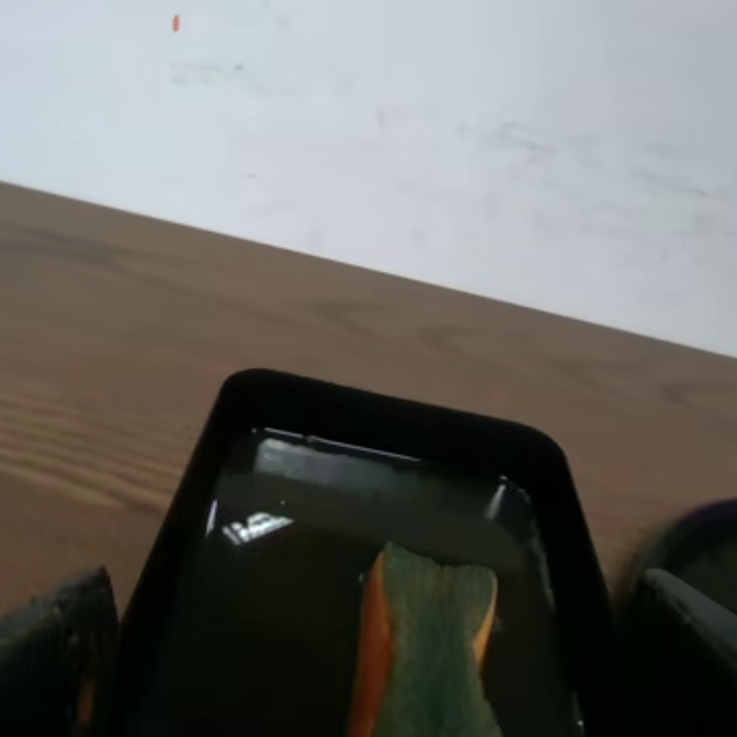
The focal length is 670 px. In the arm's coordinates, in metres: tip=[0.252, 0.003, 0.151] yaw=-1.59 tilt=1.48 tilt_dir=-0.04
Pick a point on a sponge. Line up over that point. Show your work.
Sponge: pixel (426, 635)
Spot straight below the gripper: below the picture
Gap right in the picture ~ 0.053 m
Gap up in the picture ~ 0.099 m
Picture right, in the arm's axes = (cos(yaw), sin(yaw)) = (cos(-1.59), sin(-1.59)) = (-0.019, -1.000)
Picture up, in the arm's axes = (-sin(yaw), cos(yaw)) = (1.000, -0.019)
Move = gap right * picture right + gap up * picture up = 0.053 * (-0.019, -1.000) + 0.099 * (1.000, -0.019) = (0.098, -0.055) m
Goal = tip + move = (0.252, 0.003) + (0.098, -0.055) = (0.350, -0.052) m
Length of the move = sqrt(0.098**2 + (-0.055)**2) = 0.112 m
Lined up before the move (within 0.02 m)? 0.112 >= 0.02, so no
